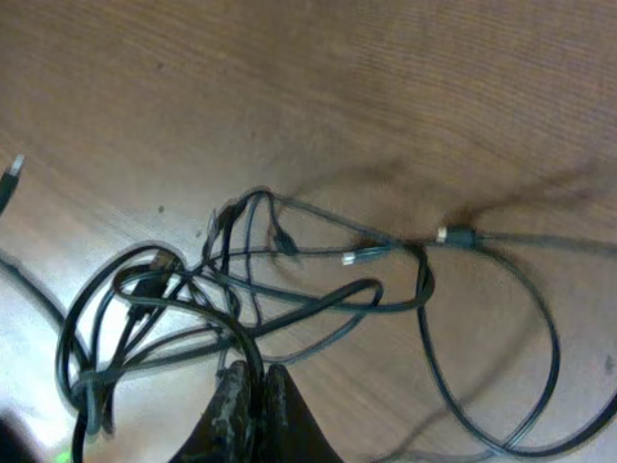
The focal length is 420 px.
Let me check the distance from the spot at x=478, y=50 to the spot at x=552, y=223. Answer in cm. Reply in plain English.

10.1 cm or so.

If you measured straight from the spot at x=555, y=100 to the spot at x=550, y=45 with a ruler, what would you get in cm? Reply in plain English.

About 2.8 cm, straight-line.

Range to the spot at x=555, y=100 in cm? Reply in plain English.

The spot at x=555, y=100 sits about 22.5 cm away.

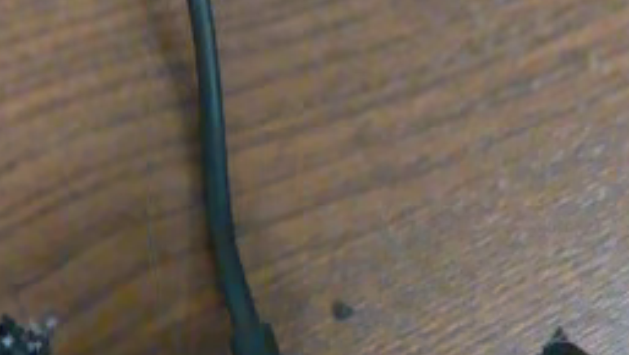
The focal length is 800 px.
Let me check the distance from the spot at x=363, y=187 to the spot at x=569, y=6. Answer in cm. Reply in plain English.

5.7 cm or so.

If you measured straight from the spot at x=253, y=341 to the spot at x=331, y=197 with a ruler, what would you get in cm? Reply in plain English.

About 2.7 cm, straight-line.

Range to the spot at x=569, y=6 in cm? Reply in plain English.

The spot at x=569, y=6 sits about 15.5 cm away.

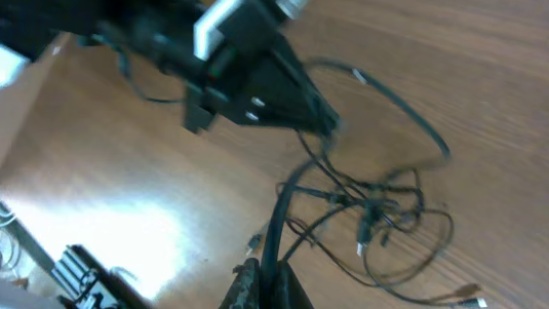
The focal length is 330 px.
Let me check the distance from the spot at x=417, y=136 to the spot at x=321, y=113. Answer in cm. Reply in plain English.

26.5 cm or so.

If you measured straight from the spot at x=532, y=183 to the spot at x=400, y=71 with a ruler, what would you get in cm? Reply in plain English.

About 21.5 cm, straight-line.

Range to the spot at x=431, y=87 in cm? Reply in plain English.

The spot at x=431, y=87 sits about 46.0 cm away.

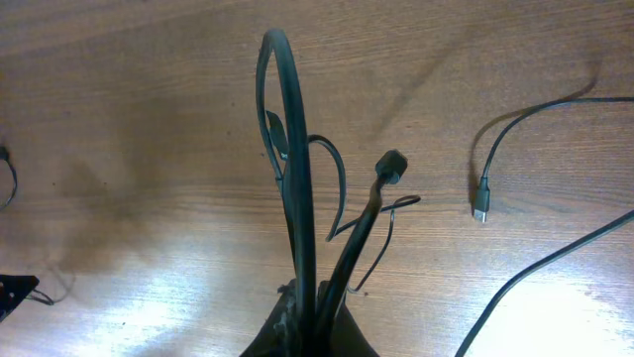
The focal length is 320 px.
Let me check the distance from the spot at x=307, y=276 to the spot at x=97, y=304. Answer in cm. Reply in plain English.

58.9 cm or so.

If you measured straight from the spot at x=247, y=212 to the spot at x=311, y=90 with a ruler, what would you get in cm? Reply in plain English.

About 17.9 cm, straight-line.

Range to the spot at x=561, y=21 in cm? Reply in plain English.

The spot at x=561, y=21 sits about 31.3 cm away.

